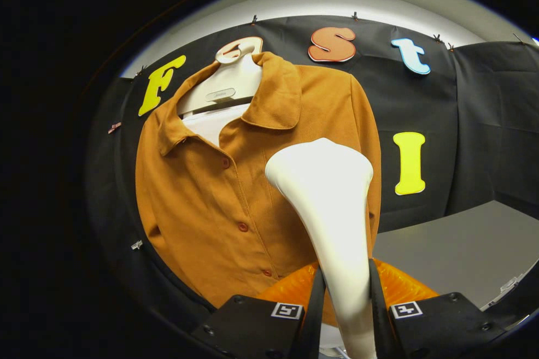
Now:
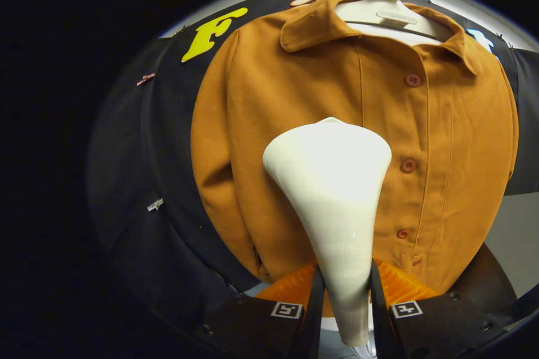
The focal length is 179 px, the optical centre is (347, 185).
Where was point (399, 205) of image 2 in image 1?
[245, 252]
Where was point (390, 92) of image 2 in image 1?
[213, 176]
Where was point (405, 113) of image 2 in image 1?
[222, 189]
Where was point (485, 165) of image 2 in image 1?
hidden
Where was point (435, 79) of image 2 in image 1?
[244, 152]
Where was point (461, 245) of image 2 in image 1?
hidden
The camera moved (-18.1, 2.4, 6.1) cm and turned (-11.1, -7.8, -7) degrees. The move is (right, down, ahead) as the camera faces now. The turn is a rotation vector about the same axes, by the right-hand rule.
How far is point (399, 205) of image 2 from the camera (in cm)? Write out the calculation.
Match in image 1: (245, 252)
Lens distortion: too large to triangulate
Depth: about 18.6 cm
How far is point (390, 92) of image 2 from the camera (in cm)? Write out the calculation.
Match in image 1: (213, 176)
Lens distortion: too large to triangulate
Depth: about 13.3 cm
